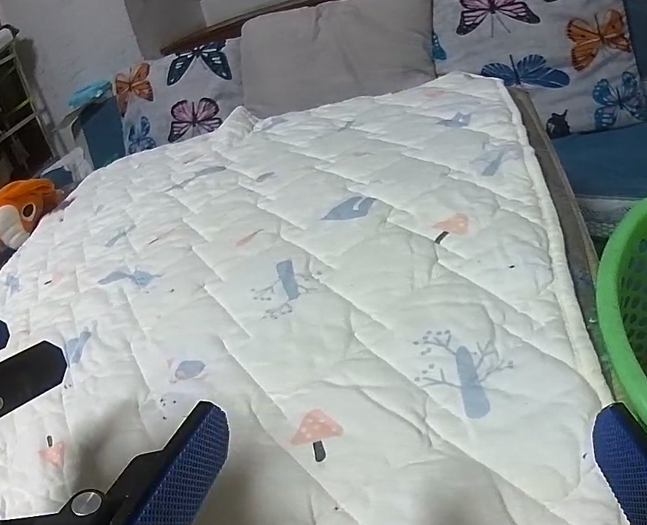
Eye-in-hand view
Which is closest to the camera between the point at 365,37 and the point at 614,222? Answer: The point at 614,222
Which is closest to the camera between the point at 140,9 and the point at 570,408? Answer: The point at 570,408
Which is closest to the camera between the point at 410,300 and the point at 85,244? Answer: The point at 410,300
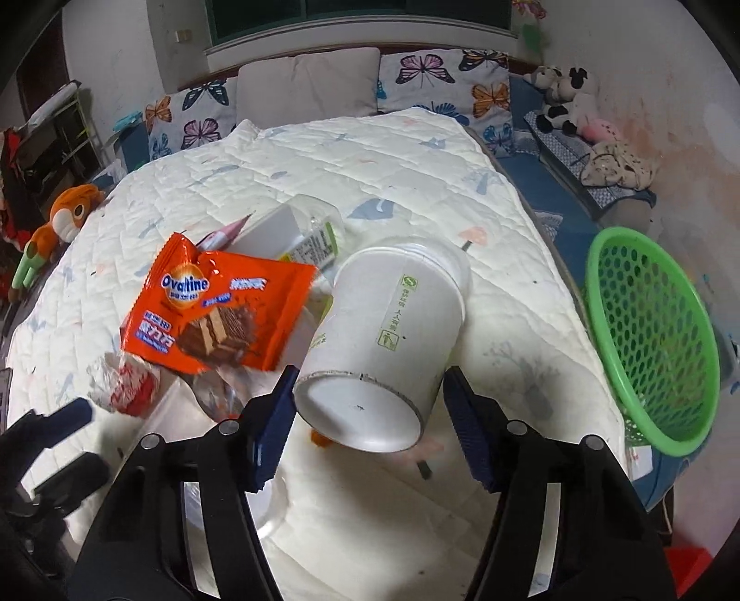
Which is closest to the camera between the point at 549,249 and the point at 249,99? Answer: The point at 549,249
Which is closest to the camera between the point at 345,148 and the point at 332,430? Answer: The point at 332,430
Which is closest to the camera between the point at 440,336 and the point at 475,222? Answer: The point at 440,336
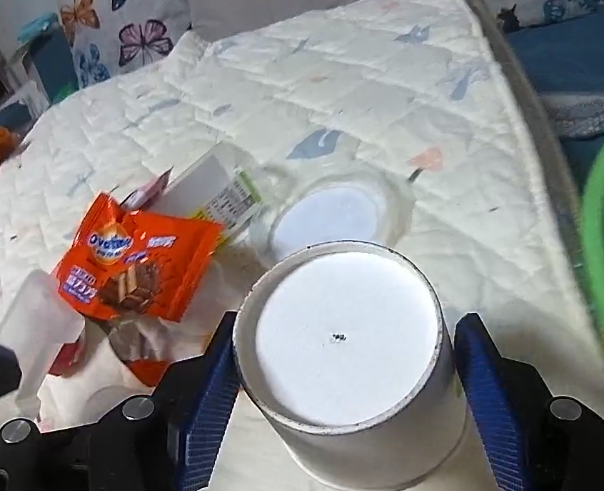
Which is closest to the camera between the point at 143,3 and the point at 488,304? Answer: The point at 488,304
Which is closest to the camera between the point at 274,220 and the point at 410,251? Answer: The point at 410,251
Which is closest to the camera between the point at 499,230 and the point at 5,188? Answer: The point at 499,230
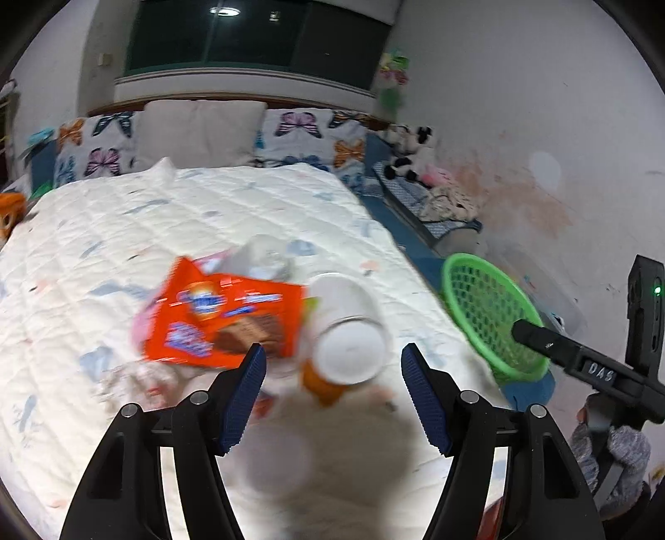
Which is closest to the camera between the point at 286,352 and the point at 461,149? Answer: The point at 286,352
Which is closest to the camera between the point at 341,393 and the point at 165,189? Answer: The point at 341,393
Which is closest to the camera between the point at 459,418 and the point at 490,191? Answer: The point at 459,418
